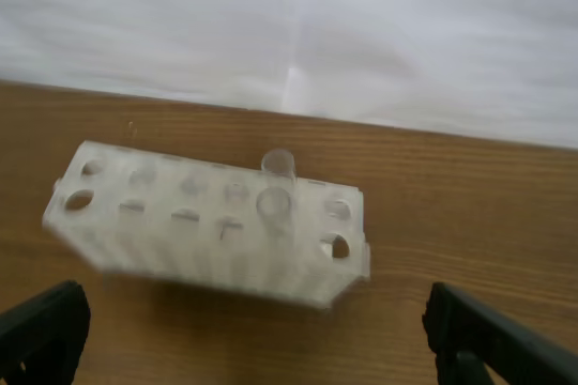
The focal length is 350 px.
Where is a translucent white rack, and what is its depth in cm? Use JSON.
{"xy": [204, 229], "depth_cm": 20.1}
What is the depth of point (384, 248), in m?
0.297
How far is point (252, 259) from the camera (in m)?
0.217
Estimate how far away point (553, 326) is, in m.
0.271
